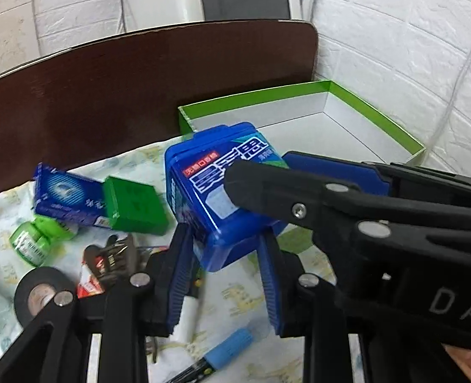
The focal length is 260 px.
Work out which of the point at [294, 86] and the black tape roll near [41, 294] is closer to the camera.

The black tape roll near [41, 294].

Depth of the point at [113, 163] from the viewer? Measure in m.

0.303 metres.

Tell me the distance from the camera to the point at [360, 45]. Measure in m.

0.319 metres.

Which is closest to the camera between the point at [47, 114] and the point at [314, 210]?

The point at [314, 210].

Estimate the camera's range to the small green box near [136, 204]. Measure in m.

0.239 metres.

Depth reading at the point at [424, 50]? Measure in m.

0.235 metres.

